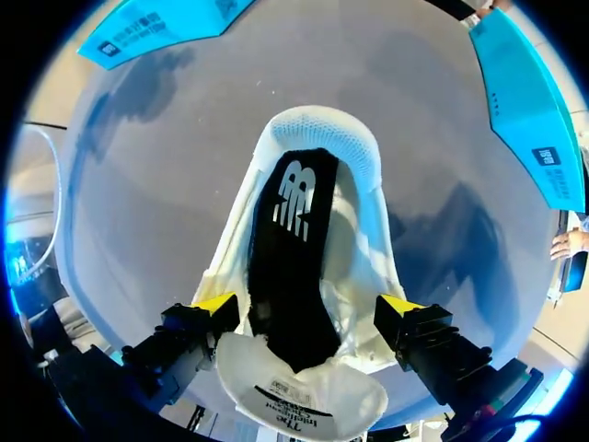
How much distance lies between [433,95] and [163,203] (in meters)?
0.34

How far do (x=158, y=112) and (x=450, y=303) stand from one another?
452mm

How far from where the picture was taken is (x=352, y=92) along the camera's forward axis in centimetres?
16.0

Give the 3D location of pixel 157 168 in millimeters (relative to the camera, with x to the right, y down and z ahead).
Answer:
(-173, -67, 167)

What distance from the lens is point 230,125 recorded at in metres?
0.16

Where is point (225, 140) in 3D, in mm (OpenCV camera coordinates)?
(-81, -85, 165)

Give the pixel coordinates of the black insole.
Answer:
(290, 239)

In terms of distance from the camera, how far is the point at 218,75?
154mm

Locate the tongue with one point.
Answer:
(304, 397)

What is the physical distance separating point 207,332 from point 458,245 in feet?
0.83

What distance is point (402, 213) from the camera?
0.577 feet

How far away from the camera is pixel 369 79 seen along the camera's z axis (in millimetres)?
157

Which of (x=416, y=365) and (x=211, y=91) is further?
(x=211, y=91)

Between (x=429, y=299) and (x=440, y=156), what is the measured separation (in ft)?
0.55

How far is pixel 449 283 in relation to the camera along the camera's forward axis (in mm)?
187

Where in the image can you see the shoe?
(317, 148)

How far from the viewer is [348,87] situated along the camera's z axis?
159mm

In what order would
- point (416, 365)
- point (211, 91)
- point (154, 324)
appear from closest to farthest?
1. point (416, 365)
2. point (211, 91)
3. point (154, 324)

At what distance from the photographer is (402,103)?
0.527 feet

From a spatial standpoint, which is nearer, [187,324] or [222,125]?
[187,324]
